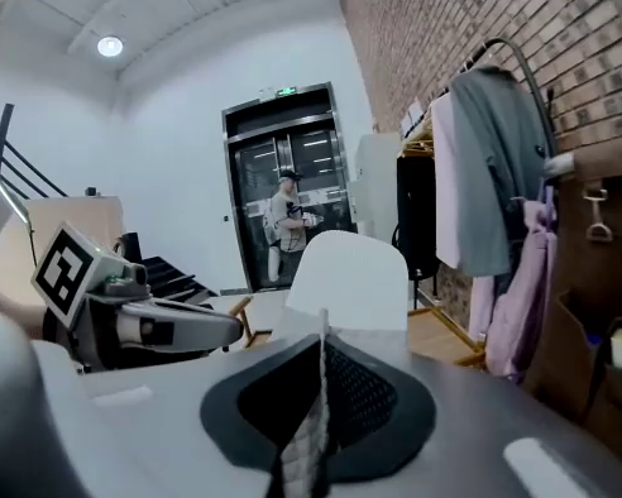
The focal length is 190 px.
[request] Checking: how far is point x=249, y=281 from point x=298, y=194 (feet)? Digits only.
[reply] 6
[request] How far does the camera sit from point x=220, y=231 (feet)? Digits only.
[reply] 10
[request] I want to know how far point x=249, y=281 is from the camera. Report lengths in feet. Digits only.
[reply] 11
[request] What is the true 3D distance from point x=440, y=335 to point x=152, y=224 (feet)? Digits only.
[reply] 15
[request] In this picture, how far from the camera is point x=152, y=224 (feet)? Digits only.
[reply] 11
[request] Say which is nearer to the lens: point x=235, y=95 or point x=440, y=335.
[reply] point x=440, y=335
